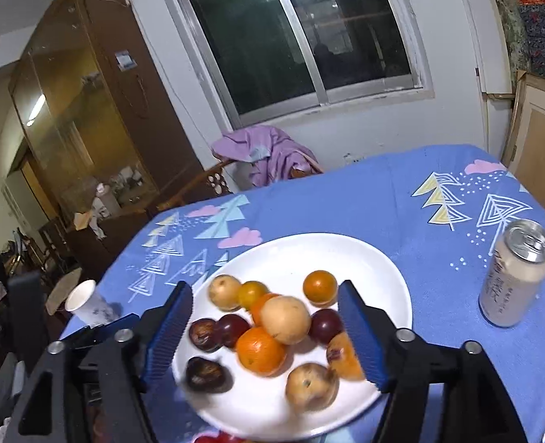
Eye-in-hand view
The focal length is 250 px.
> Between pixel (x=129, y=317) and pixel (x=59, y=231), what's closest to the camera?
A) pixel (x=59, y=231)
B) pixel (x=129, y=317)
B
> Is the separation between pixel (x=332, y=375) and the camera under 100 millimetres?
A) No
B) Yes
A
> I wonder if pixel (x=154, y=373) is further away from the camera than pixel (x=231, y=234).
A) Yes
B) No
B
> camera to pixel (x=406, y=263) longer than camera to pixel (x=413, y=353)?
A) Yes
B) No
A
